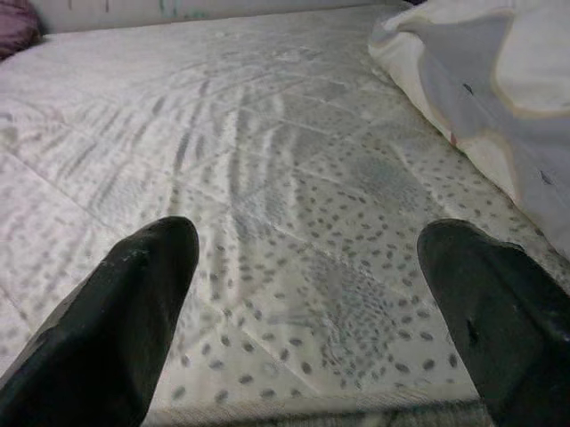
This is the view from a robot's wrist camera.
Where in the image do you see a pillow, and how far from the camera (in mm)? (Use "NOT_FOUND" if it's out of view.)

(x=500, y=99), 345 millimeters

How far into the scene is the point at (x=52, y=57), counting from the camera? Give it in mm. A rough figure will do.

961 millimeters.

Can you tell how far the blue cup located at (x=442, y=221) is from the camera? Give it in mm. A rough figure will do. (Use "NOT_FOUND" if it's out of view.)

NOT_FOUND

